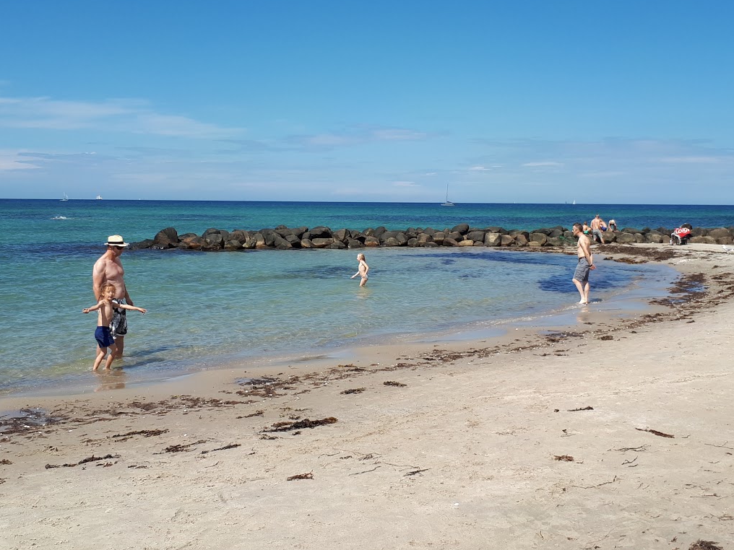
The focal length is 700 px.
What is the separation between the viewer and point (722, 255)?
101ft

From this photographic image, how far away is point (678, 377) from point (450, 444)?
3553mm

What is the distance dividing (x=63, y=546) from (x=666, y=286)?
795 inches

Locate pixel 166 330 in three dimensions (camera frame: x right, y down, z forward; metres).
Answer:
(-3.92, 1.08, 13.93)

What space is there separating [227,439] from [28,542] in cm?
249

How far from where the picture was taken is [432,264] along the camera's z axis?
30164mm

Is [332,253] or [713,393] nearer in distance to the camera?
[713,393]

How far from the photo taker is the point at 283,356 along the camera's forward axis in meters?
11.6

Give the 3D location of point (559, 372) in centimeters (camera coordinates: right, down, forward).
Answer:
(246, 124, 903)

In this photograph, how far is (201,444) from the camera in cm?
671

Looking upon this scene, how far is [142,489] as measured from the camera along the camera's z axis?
5.34 metres

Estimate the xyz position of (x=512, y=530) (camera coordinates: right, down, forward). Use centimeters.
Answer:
(88, 154, 436)

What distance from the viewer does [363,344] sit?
1261 cm

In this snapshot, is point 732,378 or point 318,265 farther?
point 318,265

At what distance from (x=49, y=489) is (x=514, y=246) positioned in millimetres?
37272

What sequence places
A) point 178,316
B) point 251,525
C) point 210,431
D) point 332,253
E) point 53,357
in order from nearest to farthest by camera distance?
point 251,525
point 210,431
point 53,357
point 178,316
point 332,253

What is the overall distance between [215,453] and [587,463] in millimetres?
3122

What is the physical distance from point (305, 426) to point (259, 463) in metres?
1.30

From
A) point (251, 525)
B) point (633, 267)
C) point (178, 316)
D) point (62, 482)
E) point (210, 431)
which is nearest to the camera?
point (251, 525)

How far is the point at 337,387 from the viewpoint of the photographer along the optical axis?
9.14 metres

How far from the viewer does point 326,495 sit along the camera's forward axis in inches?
199

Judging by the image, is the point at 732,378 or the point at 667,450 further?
the point at 732,378

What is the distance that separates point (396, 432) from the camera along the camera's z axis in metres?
6.71
